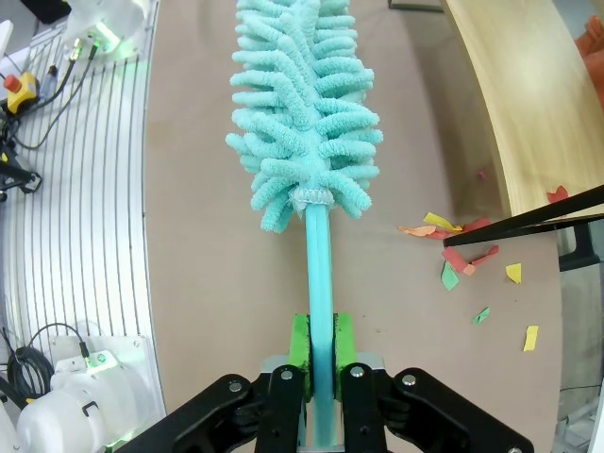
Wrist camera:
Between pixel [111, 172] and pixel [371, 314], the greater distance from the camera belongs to pixel [111, 172].
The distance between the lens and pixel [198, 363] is 16.3 in.
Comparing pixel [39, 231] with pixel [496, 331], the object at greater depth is pixel [39, 231].
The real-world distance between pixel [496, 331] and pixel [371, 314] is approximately 7.4 in.
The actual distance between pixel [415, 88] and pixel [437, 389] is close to 18.2 in.
